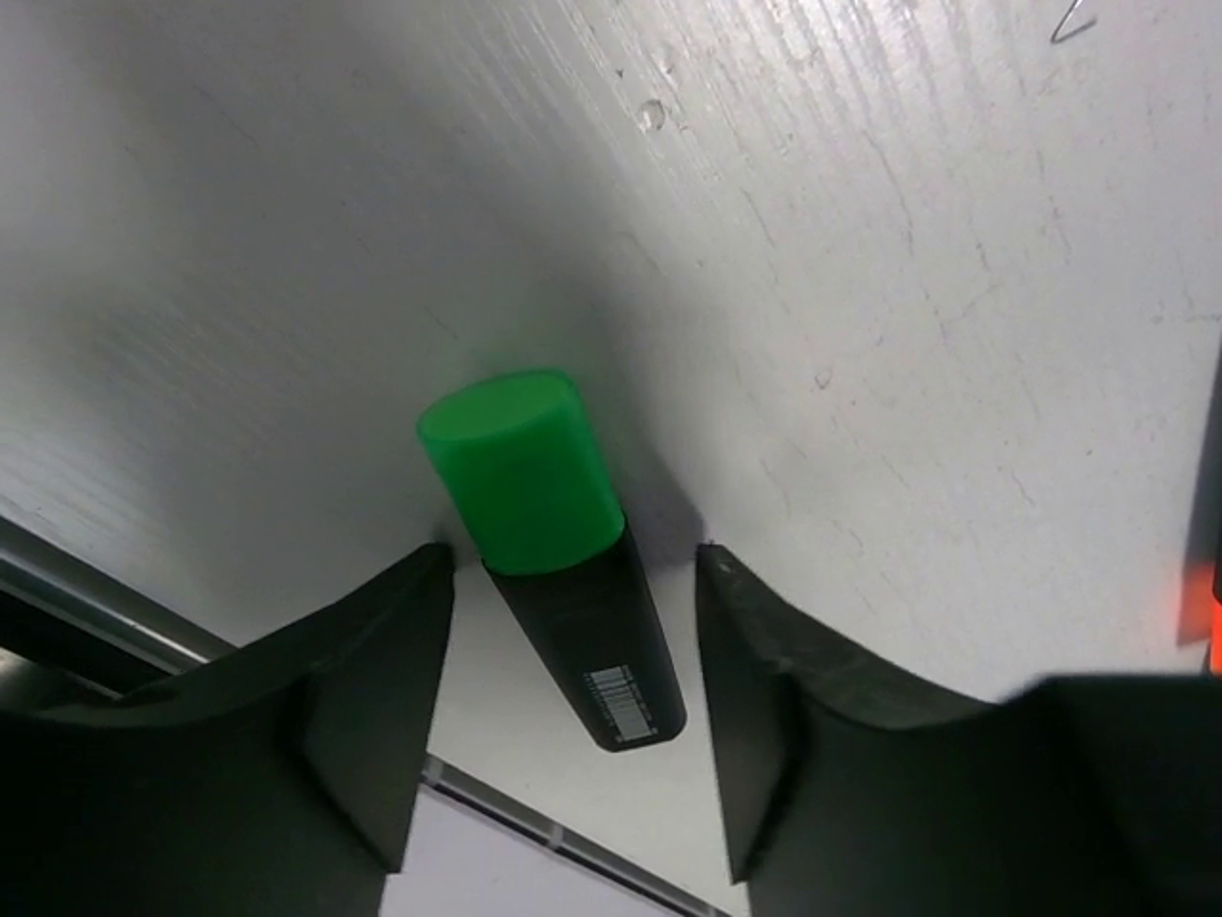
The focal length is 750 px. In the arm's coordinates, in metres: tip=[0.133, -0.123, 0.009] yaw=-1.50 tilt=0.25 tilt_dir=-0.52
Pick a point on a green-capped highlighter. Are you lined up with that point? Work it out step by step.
Green-capped highlighter: at (510, 447)
Going straight down, the gripper lands at: (569, 550)
Gap right in the image ≈ -0.009 m
Gap up in the image ≈ 0.037 m
Image right, in the arm's axes = (cos(yaw), sin(yaw)) = (cos(-1.50), sin(-1.50)) = (0.071, -0.997)
Image up, in the arm's axes = (-sin(yaw), cos(yaw)) = (0.997, 0.071)
Move = gap right · image right + gap up · image up = -0.009 · (0.071, -0.997) + 0.037 · (0.997, 0.071) = (0.036, 0.012) m
New position = tip + move = (0.133, -0.123) + (0.036, 0.012) = (0.169, -0.111) m
Distance to move = √(0.036² + 0.012²) = 0.038 m
Lined up (within 0.02 m)? 0.038 ≥ 0.02, so no
